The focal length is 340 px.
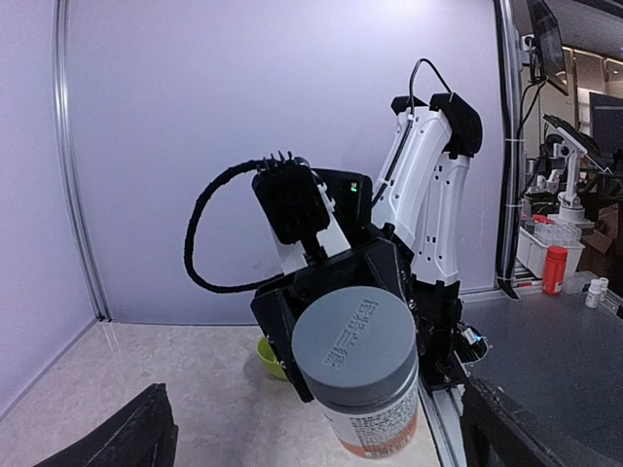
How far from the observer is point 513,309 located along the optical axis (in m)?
0.643

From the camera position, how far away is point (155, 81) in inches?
25.07

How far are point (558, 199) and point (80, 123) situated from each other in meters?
1.606

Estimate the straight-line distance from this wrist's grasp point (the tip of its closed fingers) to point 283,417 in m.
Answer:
0.412

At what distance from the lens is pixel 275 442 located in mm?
399

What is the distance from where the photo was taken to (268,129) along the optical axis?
2.190 feet

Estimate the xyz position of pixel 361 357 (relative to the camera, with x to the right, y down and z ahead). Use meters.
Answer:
(0.019, 0.047, 0.125)

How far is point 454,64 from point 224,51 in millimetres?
474

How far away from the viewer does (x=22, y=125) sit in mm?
522

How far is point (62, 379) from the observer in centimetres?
49.7

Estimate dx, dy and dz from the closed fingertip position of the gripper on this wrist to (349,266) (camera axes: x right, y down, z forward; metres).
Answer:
(0.022, -0.030, 0.122)

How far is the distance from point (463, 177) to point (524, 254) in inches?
20.78

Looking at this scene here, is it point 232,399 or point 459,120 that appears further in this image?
point 232,399

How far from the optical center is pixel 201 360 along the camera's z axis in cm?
58.6

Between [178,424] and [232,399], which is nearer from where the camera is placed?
[178,424]

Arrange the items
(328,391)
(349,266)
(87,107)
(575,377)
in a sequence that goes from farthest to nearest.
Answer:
1. (87,107)
2. (575,377)
3. (349,266)
4. (328,391)

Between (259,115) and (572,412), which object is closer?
(572,412)

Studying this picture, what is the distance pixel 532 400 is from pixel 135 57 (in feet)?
3.225

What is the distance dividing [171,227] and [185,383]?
35.8 centimetres

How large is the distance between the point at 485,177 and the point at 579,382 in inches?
18.26

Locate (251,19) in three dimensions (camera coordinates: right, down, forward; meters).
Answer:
(-0.124, -0.435, 0.599)

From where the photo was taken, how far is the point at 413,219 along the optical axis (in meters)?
0.370

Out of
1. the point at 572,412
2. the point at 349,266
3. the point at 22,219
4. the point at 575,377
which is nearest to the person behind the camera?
the point at 349,266

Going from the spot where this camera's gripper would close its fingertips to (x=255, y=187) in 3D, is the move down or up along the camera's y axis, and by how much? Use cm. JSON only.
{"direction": "up", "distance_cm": 7.7}

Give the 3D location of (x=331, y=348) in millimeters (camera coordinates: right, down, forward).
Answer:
(7, 45, 131)

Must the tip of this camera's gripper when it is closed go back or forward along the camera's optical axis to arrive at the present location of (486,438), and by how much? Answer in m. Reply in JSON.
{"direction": "back", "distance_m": 0.017}

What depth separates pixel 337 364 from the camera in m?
0.125
